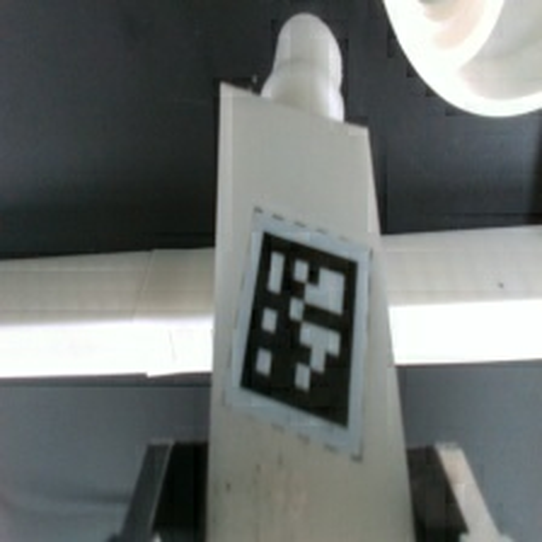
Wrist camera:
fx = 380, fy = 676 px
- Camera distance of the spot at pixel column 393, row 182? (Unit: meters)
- Somewhere near 0.179 m.
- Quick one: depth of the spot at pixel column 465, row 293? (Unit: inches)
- It's 6.6 in away.
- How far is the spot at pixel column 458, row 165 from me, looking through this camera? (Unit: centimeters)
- Looks like 17.4 cm.
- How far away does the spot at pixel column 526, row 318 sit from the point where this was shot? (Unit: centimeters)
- I'd say 16.5 cm.
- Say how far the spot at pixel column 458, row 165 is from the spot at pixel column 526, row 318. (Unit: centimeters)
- Looks like 4.7 cm.
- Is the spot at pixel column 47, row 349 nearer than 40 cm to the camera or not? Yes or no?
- yes
